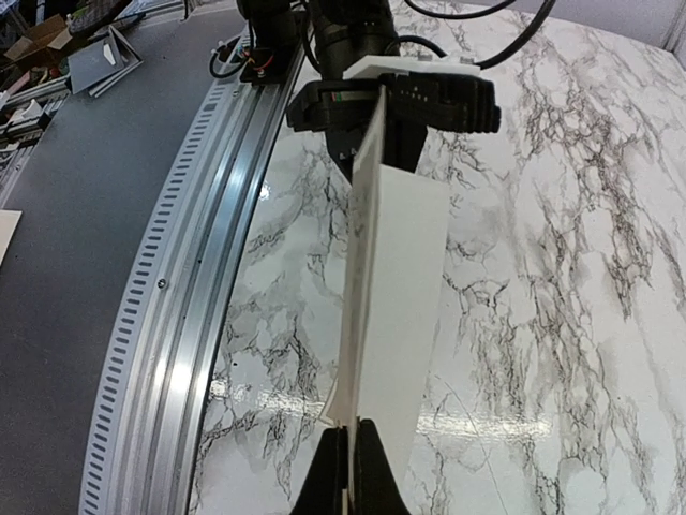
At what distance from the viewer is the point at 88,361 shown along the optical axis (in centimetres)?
32.7

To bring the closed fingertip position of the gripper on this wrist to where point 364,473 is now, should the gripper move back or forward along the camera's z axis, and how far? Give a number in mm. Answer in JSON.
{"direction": "back", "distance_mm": 24}

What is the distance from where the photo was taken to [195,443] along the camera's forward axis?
28.3cm

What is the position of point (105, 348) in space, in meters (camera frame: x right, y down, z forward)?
(-0.241, 0.097, 0.331)

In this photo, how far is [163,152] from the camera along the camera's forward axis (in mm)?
437

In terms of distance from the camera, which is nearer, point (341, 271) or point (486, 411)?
point (486, 411)

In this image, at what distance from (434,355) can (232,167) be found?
0.29m

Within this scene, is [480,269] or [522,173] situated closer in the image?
[480,269]

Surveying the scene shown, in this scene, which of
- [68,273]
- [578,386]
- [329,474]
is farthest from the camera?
[68,273]

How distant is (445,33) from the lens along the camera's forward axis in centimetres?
48.1

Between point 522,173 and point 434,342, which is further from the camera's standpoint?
point 522,173

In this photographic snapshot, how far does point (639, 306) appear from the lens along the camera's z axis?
11.02 inches

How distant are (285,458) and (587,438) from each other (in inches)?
10.25

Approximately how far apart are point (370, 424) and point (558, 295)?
0.943 feet

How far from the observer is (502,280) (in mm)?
313

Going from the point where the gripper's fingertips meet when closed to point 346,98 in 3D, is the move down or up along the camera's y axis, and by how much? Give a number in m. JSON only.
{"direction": "up", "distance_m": 0.141}

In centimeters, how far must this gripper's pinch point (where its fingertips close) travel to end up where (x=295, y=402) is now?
21.1

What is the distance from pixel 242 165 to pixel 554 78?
44.2 centimetres

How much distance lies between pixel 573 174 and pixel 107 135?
0.64 meters

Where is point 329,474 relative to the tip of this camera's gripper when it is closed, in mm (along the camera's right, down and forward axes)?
(-2, -5, -24)

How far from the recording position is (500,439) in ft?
0.84

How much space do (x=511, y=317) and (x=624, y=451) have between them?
0.17 m

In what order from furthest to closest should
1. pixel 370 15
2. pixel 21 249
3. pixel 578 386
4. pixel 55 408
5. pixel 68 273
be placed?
pixel 21 249 > pixel 68 273 > pixel 55 408 > pixel 578 386 > pixel 370 15

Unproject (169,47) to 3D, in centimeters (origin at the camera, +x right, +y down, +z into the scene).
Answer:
(-30.4, -38.3, 56.4)

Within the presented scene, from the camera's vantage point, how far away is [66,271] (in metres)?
0.38

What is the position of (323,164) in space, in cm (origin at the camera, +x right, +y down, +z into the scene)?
(-1.2, -9.7, 38.9)

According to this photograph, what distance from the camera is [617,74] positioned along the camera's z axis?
419mm
